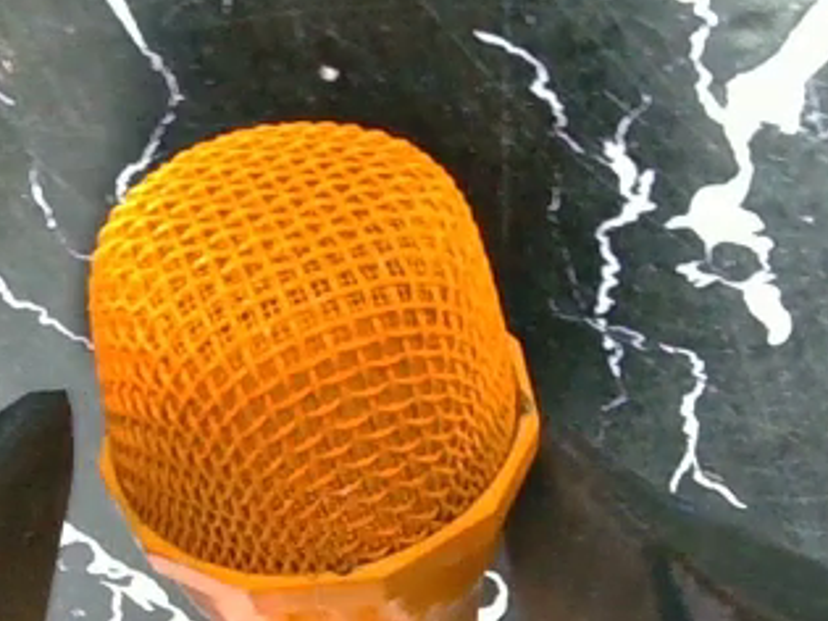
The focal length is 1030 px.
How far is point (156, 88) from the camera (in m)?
0.127
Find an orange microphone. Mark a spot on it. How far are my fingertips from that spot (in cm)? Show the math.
Where the fingertips would meet: pixel (283, 424), depth ≈ 14.9 cm
Orange microphone: pixel (319, 393), depth ≈ 9.8 cm
Forward = object depth − fingertip depth = 9.8 − 14.9 = -5.1 cm
Right of the fingertips ≈ 0.4 cm
Down from the fingertips ≈ -0.9 cm
Distance = √(forward² + right² + down²) = √((-5.1)² + 0.4² + (-0.9)²) = 5.2 cm
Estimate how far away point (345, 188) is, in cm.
10.3
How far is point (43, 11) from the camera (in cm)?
12.3
